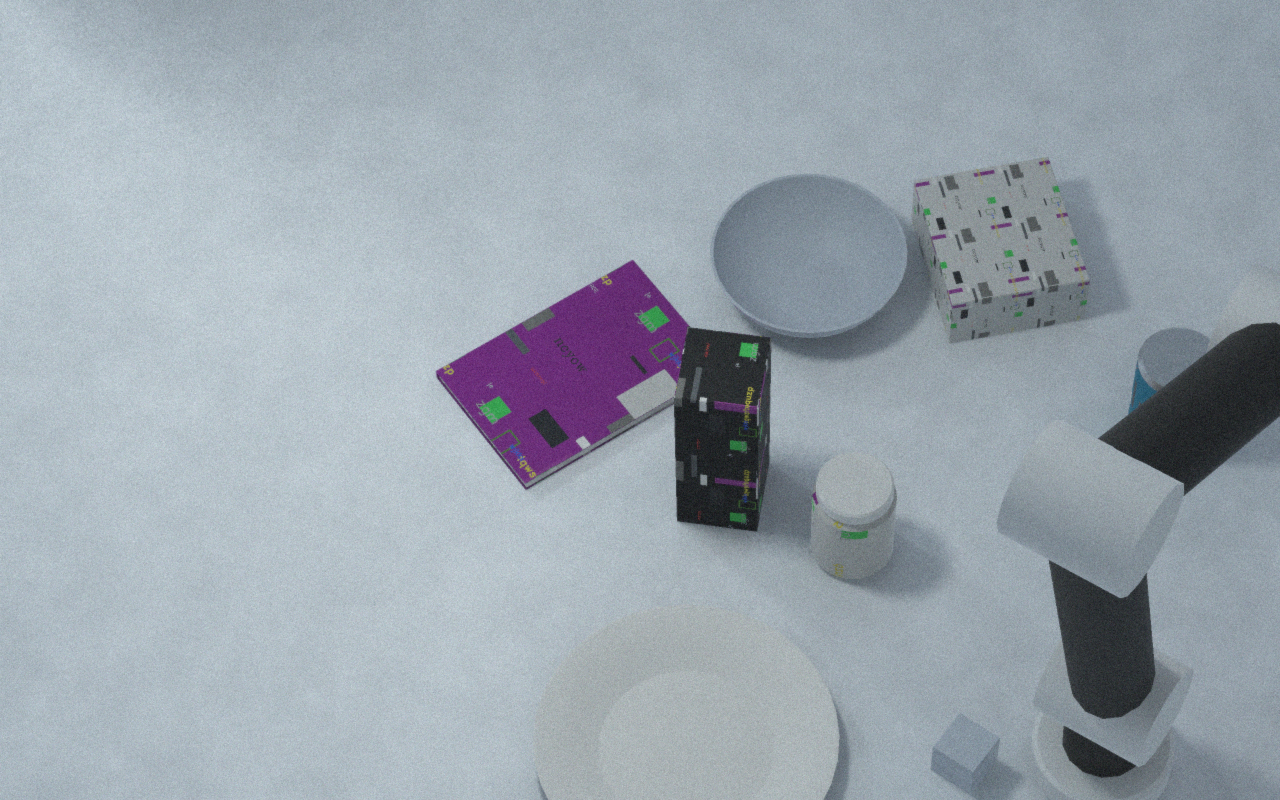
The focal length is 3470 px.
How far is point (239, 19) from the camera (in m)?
3.380
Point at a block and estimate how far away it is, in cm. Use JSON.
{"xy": [965, 753], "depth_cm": 287.1}
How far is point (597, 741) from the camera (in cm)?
292.5
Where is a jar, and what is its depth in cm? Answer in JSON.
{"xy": [853, 515], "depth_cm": 292.7}
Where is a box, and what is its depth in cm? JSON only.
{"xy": [722, 428], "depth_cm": 291.3}
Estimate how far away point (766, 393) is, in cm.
294.3
